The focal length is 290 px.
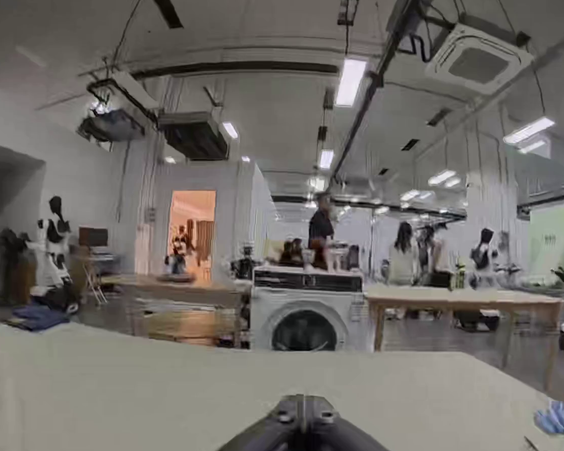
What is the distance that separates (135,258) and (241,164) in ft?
10.43

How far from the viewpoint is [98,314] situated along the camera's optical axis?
3.44 meters

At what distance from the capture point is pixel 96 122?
487.7 centimetres

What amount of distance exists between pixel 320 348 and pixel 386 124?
8.09 m

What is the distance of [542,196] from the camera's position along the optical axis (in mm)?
5445

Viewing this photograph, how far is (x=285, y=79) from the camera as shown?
6.43 metres

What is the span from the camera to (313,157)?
29.492 ft

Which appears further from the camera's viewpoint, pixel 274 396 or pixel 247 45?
pixel 247 45

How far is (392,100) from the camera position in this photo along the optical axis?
6.73 m

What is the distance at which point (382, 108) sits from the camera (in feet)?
23.64

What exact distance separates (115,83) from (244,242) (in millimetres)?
4205

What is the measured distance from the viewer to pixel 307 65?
3.84 m

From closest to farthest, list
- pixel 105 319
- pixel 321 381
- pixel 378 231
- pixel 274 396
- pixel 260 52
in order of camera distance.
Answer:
pixel 274 396, pixel 321 381, pixel 105 319, pixel 260 52, pixel 378 231

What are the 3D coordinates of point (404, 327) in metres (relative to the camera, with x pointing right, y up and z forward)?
(1.894, -1.528, 3.941)

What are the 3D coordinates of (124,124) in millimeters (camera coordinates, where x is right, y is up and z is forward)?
(-3194, 2140, 5156)

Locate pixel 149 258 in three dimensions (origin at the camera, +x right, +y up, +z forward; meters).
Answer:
(-3.112, -0.674, 6.278)

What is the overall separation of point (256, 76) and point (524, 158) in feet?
23.17

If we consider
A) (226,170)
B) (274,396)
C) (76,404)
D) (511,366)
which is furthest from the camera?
(226,170)

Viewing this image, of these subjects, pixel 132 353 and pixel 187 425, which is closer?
pixel 187 425

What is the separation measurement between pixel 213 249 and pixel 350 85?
4.44m

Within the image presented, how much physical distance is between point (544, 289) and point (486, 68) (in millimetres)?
3254

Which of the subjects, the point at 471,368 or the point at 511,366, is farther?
the point at 511,366

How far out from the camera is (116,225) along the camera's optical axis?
5.74 metres
